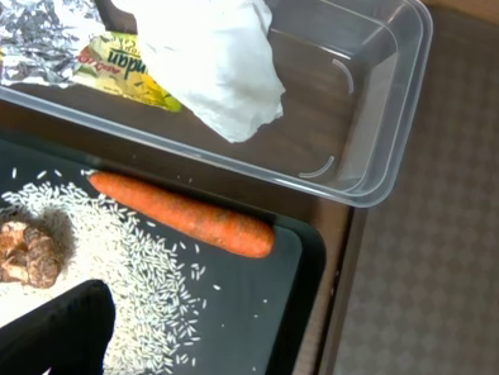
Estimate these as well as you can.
The hand-frame displacement from the fingertips to the foil wrapper is 18.0 centimeters left, 2.8 centimeters up and 22.1 centimeters forward.
To point right at the white tissue, I need to shift 7.2 centimeters left and 0.9 centimeters up.
The fingertips would draw even with the carrot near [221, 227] after a forward move of 16.1 centimeters.
Laterally, the black tray near [253, 322] lies away from the gripper tips by 4.1 centimeters left.
The TCP, moving up or down in the tool frame to center on the black tray near [253, 322], needs to go 17.4 centimeters down.
Lining my fingers up with the carrot takes a sideways move of 6.1 centimeters left.
